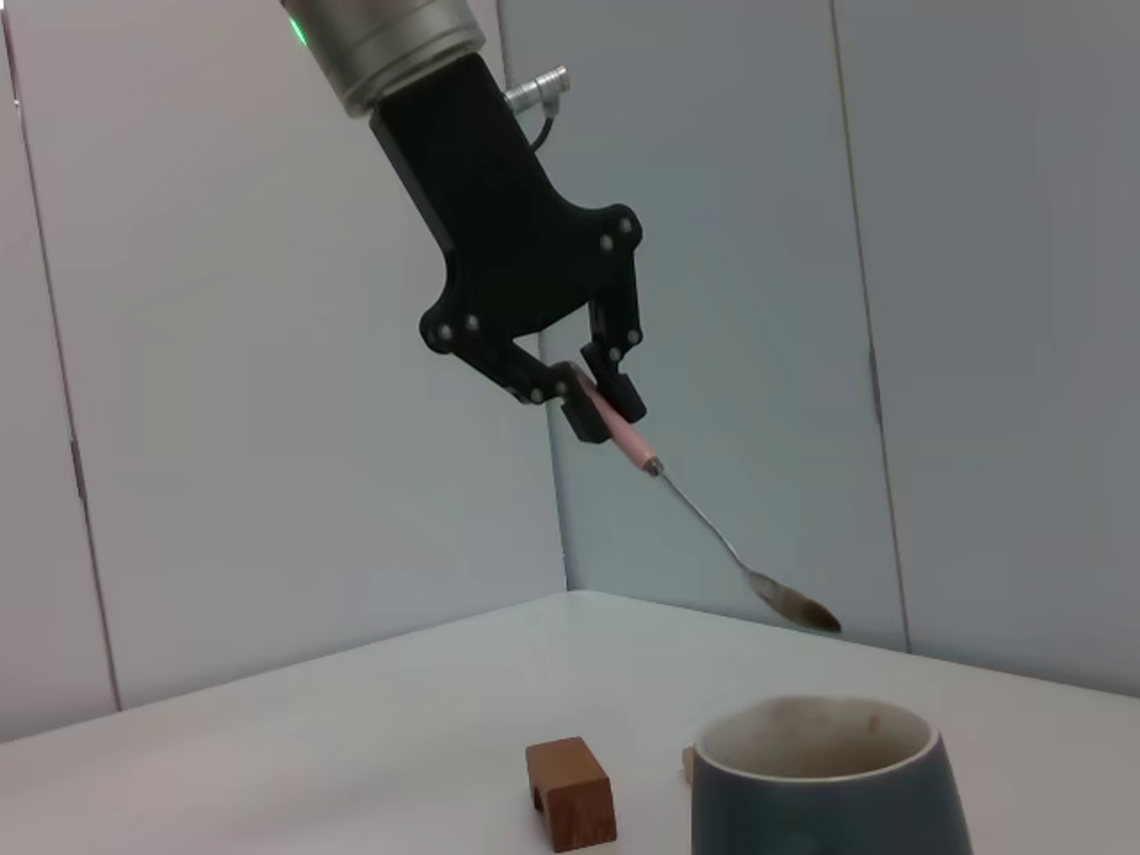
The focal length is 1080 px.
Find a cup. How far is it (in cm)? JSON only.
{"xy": [827, 786], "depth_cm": 32.1}
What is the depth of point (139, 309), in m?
0.826
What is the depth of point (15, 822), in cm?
60.6
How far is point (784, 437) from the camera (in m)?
0.794
